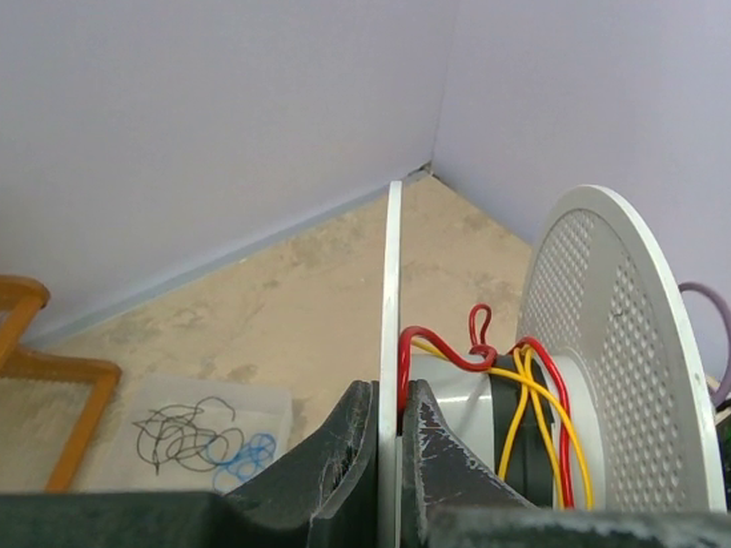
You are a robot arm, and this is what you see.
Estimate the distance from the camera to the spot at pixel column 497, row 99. around 94.8 centimeters
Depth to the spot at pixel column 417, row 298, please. around 87.0 centimeters
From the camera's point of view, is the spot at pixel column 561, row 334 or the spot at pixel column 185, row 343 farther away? the spot at pixel column 185, row 343
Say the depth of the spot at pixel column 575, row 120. around 84.2 centimeters
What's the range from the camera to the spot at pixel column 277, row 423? around 69.8 centimeters
